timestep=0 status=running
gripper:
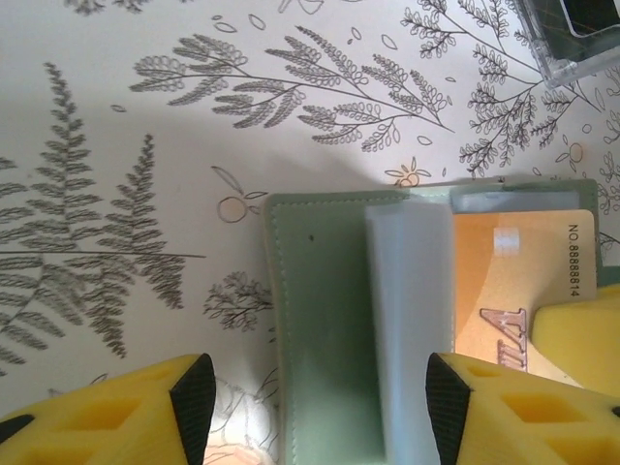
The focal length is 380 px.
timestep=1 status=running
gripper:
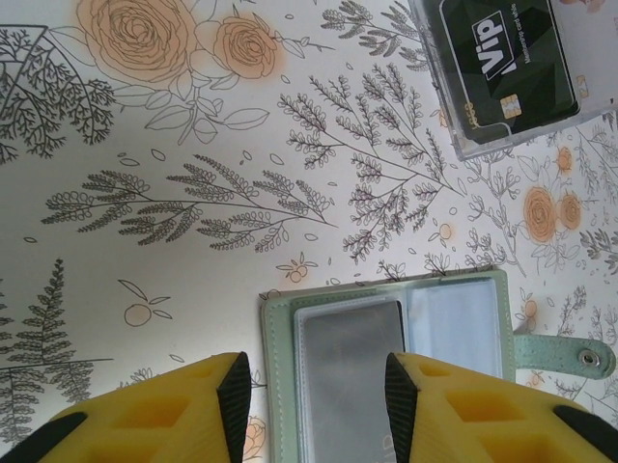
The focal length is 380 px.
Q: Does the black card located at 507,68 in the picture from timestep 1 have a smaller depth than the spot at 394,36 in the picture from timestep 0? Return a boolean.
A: False
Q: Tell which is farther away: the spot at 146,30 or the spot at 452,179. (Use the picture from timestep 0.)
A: The spot at 452,179.
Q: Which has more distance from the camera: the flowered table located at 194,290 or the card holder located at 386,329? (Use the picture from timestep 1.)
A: The card holder.
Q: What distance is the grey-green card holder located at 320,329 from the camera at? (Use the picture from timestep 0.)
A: 4.7 inches.
